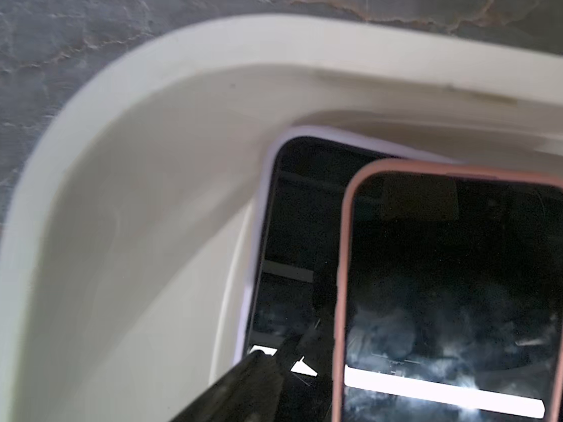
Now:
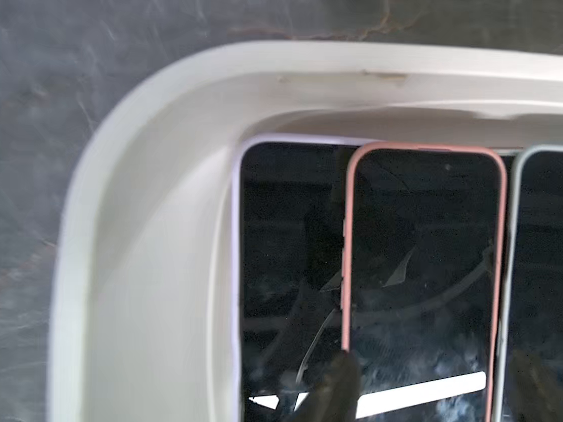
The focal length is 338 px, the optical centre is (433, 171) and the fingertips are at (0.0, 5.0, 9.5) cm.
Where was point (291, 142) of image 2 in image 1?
[341, 142]
